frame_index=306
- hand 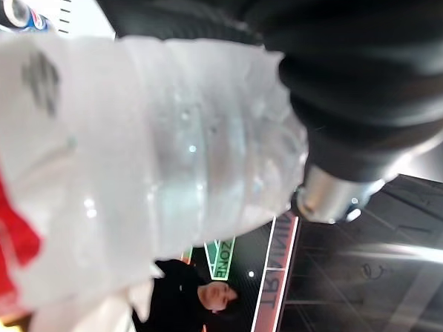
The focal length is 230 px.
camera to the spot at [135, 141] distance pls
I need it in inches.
4.4 in
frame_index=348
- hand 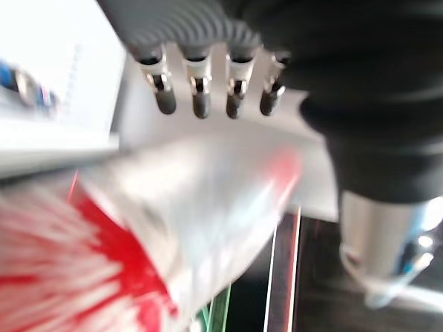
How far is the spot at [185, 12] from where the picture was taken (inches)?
3.1 in
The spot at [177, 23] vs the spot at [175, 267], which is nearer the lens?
the spot at [177, 23]
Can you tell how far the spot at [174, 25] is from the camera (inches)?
3.5 in
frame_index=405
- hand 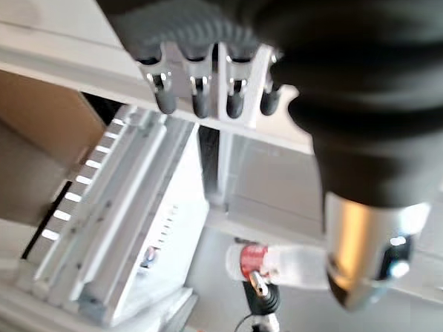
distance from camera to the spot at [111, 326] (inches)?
11.4 in
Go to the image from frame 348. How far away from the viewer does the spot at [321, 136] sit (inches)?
3.1 in
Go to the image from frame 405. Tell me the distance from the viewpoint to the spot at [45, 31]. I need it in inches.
12.5 in
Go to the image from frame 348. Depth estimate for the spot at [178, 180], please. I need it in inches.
6.7 in
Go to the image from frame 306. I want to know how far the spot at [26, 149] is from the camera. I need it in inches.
4.0 in
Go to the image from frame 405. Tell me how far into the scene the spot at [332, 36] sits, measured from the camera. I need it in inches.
2.0 in
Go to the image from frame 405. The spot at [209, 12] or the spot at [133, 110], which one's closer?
the spot at [209, 12]
